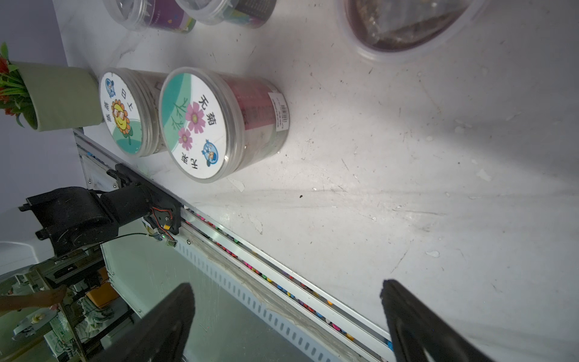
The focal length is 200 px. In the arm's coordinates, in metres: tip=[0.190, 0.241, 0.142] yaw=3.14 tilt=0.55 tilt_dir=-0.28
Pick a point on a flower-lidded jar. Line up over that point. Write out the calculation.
Flower-lidded jar: at (194, 125)
Going straight down, the gripper lands at: (353, 194)
Gap right in the picture ≈ -0.105 m
Gap up in the picture ≈ 0.064 m
Picture right, in the arm's axes = (cos(yaw), sin(yaw)) = (cos(3.14), sin(3.14)) = (-1.000, 0.002)
Picture up, in the arm's axes = (-sin(yaw), cos(yaw)) = (-0.002, -1.000)
Move = gap right * picture right + gap up * picture up = -0.105 * (-1.000, 0.002) + 0.064 * (-0.002, -1.000) = (0.105, -0.064) m
New position = tip + move = (0.190, 0.241) + (0.105, -0.064) = (0.295, 0.177) m
Distance to move = sqrt(0.105^2 + (-0.064)^2) = 0.123 m
Lined up before the move (within 0.02 m)? 0.123 >= 0.02, so no
